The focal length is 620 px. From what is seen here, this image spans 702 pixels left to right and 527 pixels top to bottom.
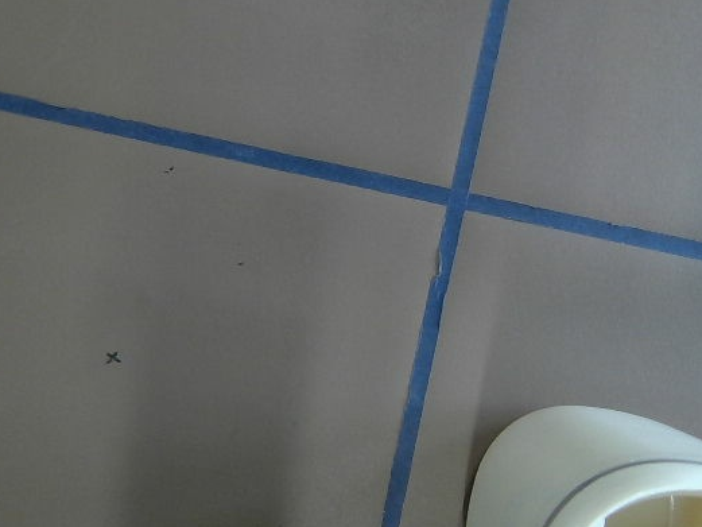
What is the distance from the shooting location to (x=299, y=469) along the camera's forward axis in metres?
0.346

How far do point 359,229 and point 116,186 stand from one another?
0.136 metres

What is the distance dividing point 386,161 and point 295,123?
54 mm

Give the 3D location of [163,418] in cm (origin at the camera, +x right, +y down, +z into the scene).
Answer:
(-10.2, 8.4, 34.6)

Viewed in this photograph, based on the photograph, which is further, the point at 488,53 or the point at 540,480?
the point at 488,53

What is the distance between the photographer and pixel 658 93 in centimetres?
34.3

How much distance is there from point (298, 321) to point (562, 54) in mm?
211

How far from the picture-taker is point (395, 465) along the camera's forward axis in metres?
0.345

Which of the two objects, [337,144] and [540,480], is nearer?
[540,480]

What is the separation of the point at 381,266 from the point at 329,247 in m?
0.031

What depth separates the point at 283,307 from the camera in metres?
0.346

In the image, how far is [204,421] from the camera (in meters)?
0.346

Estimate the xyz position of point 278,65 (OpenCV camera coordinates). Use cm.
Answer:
(-4.1, -11.1, 34.5)

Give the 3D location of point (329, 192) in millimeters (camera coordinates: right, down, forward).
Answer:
(-12, -40, 345)

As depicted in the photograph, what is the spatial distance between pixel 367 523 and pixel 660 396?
0.580 feet

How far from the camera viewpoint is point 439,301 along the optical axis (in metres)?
0.344

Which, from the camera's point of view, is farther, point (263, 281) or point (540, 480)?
point (263, 281)

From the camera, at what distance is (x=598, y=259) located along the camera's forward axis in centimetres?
34.4

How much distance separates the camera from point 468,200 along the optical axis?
1.129ft

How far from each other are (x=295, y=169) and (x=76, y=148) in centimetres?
12.1

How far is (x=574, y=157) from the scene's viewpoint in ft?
1.127
